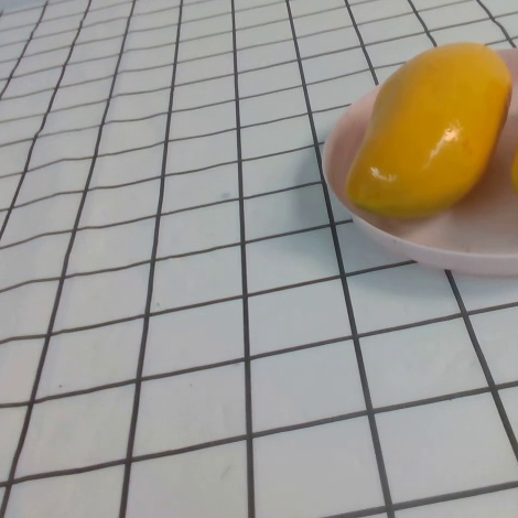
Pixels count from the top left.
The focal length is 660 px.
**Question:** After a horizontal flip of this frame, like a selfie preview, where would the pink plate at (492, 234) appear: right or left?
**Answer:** left

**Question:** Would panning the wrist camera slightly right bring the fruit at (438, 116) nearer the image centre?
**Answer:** yes

